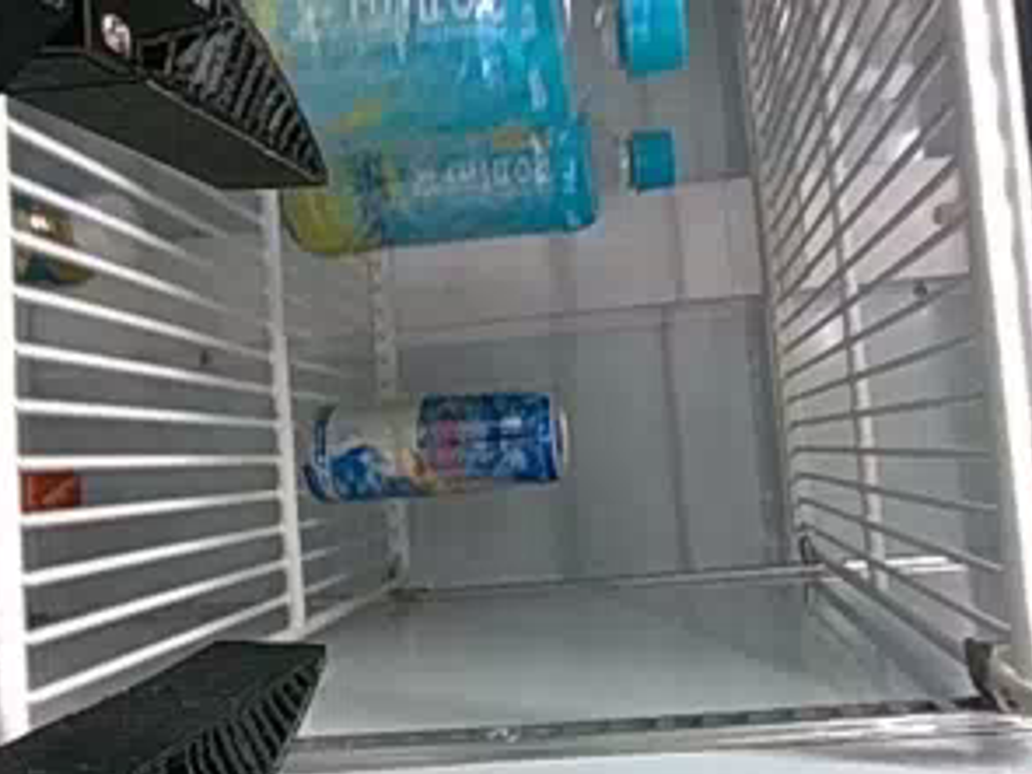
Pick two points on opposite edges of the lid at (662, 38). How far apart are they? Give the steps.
Real span ~ 2.4 cm
Edge pixels: (620, 38), (687, 38)
Span in pixels = 687 - 620 = 67 px
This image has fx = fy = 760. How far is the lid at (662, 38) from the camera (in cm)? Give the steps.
Distance = focal length * real span / span in pixels = 760 * 2.4 / 67 = 27.2 cm
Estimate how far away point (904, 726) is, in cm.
21.8
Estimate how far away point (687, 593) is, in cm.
45.8
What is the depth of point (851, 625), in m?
0.347
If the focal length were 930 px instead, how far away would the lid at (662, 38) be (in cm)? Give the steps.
Distance = focal length * real span / span in pixels = 930 * 2.4 / 67 = 33.3 cm
